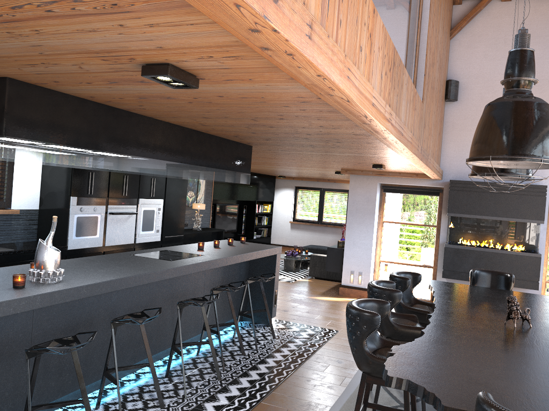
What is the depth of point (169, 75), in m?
2.236
